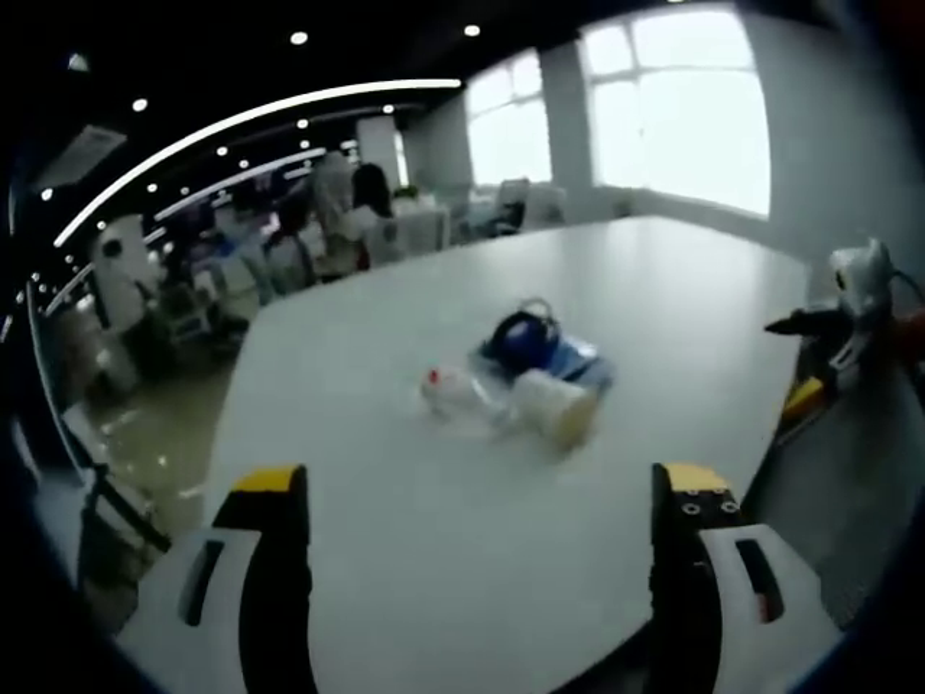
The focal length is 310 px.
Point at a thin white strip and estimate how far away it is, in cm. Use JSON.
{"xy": [393, 86], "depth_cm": 316.2}
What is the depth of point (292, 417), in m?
0.411
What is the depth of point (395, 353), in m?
0.546
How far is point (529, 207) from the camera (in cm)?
230.2
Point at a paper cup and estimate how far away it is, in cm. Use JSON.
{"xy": [560, 408], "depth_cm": 30.6}
